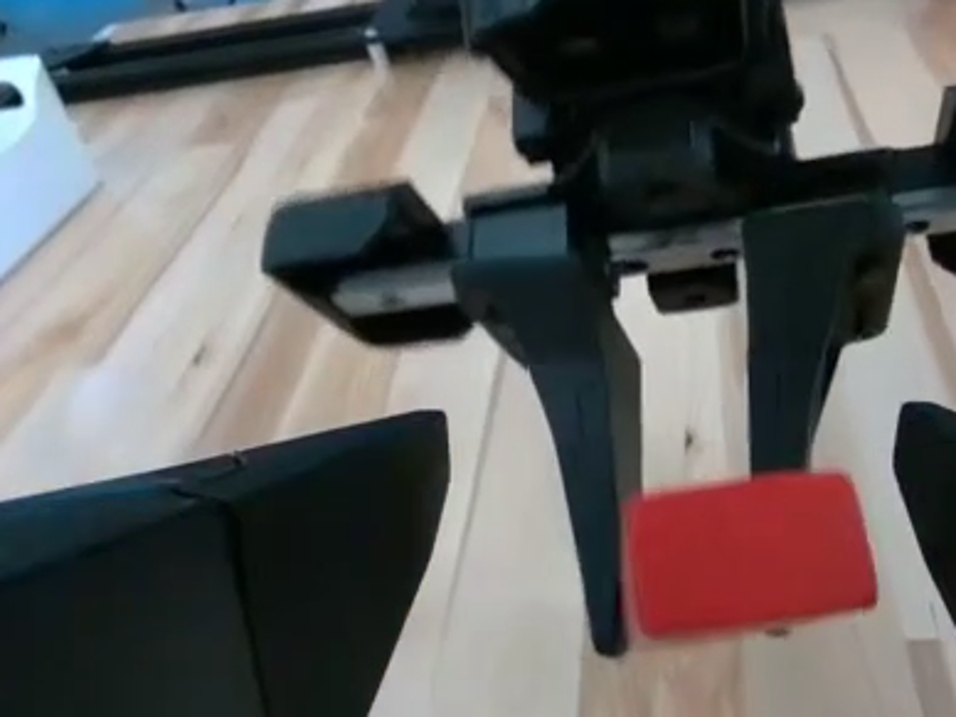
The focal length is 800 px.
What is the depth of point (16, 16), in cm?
365.6
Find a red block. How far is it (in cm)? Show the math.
Pixel: (747, 550)
Endpoints: (629, 574), (864, 534)
Span in pixels = sqrt((864 - 629)**2 + (574 - 534)**2) = 238 px
Physical span ~ 2.5 cm
Depth = focal length * physical span / span in pixels = 800 * 2.5 / 238 = 8.4 cm
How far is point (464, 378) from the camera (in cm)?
32.6
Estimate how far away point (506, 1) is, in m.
0.125
